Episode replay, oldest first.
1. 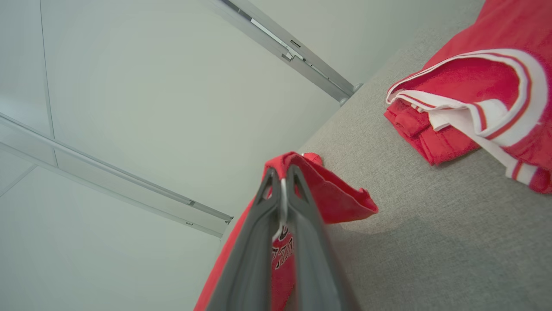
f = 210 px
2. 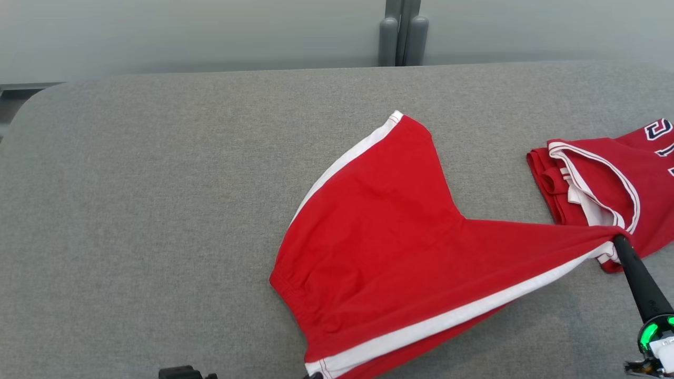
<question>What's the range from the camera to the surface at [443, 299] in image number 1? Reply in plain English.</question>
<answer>Somewhere near 14.2 centimeters.</answer>
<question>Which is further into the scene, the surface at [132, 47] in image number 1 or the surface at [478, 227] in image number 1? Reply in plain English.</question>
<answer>The surface at [132, 47] in image number 1 is more distant.</answer>
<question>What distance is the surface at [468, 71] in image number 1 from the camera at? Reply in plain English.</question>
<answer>Approximately 16.6 centimeters.</answer>
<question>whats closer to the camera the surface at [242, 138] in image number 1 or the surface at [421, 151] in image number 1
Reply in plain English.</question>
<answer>The surface at [421, 151] in image number 1 is closer to the camera.</answer>
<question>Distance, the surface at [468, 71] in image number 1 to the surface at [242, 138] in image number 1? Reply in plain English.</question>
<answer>It's about 75.5 centimeters.</answer>
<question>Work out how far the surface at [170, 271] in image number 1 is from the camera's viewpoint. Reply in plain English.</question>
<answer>Somewhere near 93.9 centimeters.</answer>
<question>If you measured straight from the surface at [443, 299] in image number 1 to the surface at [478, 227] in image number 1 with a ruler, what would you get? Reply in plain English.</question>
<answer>The distance is about 5.6 centimeters.</answer>
